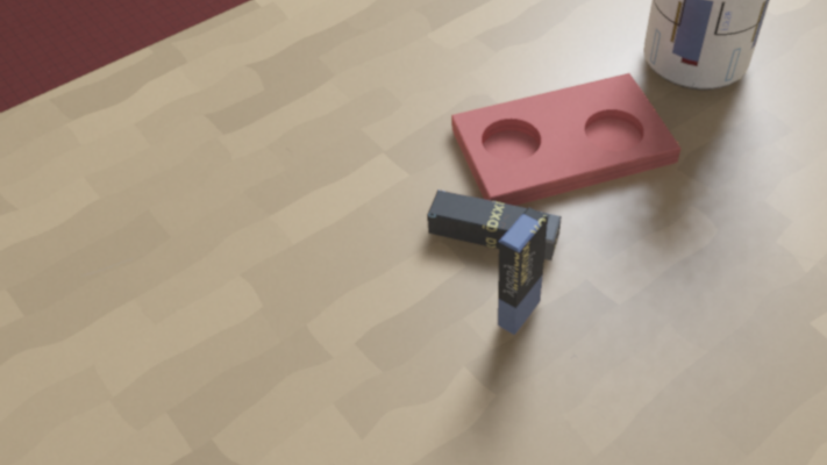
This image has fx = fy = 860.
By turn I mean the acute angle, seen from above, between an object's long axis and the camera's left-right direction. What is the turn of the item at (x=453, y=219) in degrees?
19
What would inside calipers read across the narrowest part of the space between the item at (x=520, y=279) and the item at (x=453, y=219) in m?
0.019
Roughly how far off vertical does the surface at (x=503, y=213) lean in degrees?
90
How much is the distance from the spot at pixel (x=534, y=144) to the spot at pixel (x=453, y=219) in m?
0.066
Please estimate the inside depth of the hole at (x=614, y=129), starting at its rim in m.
0.006
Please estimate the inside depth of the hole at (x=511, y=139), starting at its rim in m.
0.008
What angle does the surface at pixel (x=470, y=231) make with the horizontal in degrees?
90
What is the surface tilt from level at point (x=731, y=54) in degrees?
90
